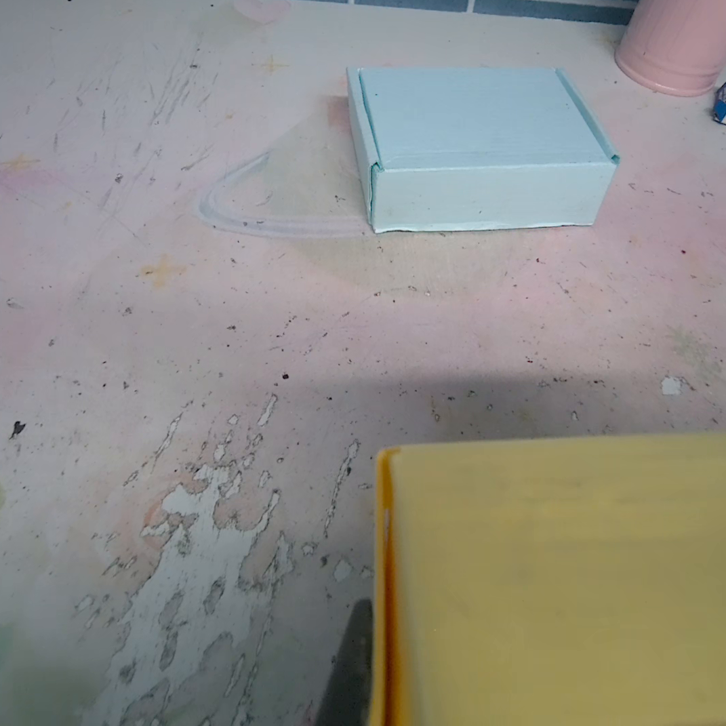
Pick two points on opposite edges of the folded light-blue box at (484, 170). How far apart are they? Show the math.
Physical size ≈ 11.3 cm
Edge pixels: (482, 67), (486, 229)
Size in pixels = √((486 − 482)² + (229 − 67)²) = 162 px
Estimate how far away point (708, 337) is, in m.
0.268
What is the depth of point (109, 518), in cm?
19.2
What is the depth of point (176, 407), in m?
0.220
